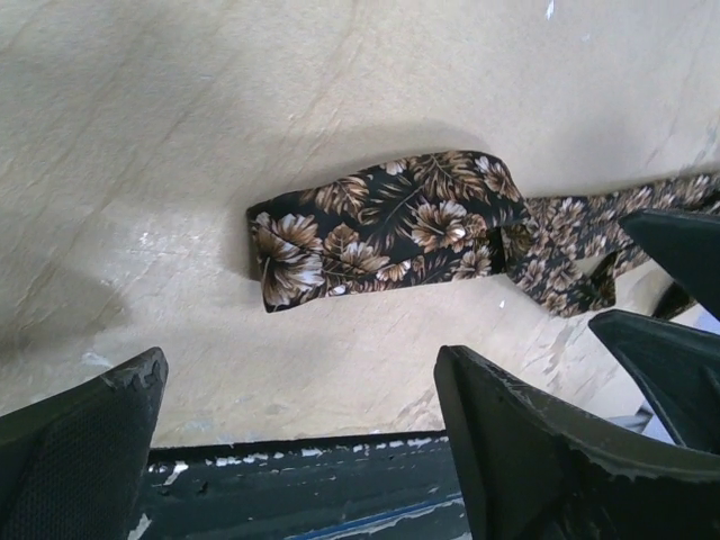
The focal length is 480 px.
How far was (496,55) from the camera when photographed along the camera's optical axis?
20.8cm

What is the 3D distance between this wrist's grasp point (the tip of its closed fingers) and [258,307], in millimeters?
47

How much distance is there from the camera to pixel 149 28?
0.12 meters

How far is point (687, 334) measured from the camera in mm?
168

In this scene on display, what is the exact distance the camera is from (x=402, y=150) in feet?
0.65

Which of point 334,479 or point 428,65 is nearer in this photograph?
point 428,65

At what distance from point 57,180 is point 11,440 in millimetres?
74

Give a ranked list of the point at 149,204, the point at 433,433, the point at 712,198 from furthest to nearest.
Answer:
1. the point at 712,198
2. the point at 433,433
3. the point at 149,204

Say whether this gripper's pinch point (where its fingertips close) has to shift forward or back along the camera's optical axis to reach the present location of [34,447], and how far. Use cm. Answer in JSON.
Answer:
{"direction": "back", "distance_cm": 6.9}

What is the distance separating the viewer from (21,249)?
4.92 inches

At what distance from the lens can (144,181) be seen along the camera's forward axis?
0.14 m

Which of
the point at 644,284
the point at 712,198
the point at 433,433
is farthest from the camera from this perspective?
the point at 644,284

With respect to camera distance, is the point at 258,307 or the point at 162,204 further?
the point at 258,307

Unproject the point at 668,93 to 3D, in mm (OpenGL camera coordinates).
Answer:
(203, 116, -327)

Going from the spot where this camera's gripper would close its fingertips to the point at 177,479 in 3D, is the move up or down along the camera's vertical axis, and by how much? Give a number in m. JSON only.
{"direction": "down", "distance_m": 0.060}

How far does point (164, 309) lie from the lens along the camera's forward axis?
0.16 meters

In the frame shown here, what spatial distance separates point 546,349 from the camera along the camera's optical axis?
389 mm

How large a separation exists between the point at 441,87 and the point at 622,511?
0.553 feet

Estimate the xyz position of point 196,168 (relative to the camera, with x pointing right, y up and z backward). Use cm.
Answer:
(-5.0, 3.1, -14.6)

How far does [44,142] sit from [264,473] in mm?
174

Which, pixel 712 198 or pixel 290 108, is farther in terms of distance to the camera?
pixel 712 198

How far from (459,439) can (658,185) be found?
12.46 inches

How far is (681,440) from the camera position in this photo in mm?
188

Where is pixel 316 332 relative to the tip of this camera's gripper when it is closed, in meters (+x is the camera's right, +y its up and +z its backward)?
(-0.004, -0.001, -0.066)

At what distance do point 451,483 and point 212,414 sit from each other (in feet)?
0.80

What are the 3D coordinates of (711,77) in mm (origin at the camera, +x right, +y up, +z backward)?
(251, 138, -358)
